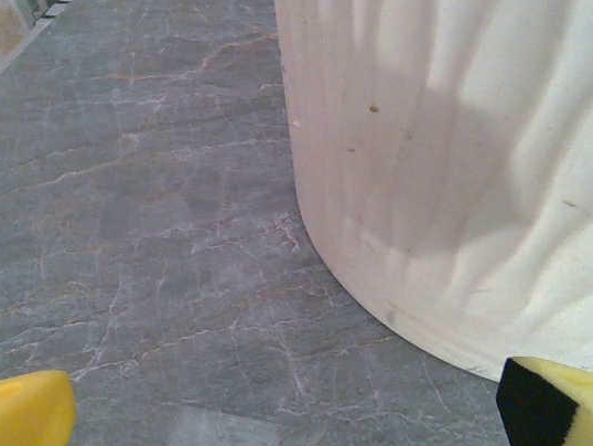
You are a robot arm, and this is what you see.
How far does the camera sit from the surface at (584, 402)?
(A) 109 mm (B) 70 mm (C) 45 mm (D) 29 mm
B
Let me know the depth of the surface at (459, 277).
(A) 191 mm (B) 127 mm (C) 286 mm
B
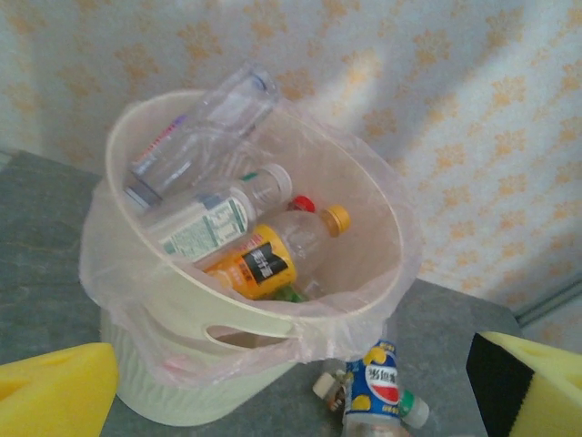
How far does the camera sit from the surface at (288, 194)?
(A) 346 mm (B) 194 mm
A
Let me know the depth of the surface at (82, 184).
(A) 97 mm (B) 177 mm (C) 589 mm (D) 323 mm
C
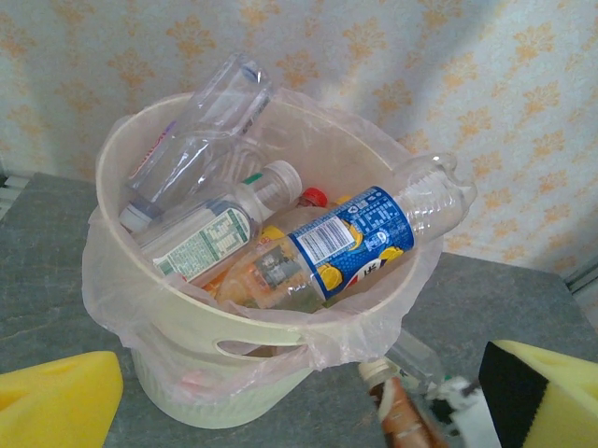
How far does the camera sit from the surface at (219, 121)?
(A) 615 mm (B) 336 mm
B
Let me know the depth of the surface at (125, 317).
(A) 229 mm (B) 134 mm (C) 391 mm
A
